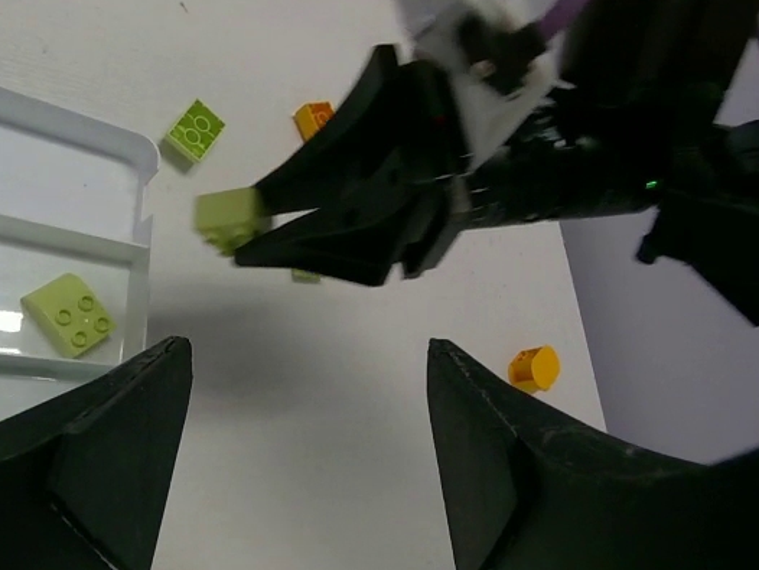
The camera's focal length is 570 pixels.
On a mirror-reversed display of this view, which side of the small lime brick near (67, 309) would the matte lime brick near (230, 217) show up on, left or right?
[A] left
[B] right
A
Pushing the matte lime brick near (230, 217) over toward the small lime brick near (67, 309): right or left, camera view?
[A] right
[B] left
B
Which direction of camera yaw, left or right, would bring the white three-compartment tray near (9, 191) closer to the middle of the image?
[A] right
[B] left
B
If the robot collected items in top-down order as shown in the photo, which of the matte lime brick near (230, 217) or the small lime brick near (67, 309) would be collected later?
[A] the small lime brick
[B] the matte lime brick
A
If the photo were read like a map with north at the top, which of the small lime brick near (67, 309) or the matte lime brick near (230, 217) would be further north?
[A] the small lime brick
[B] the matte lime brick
B
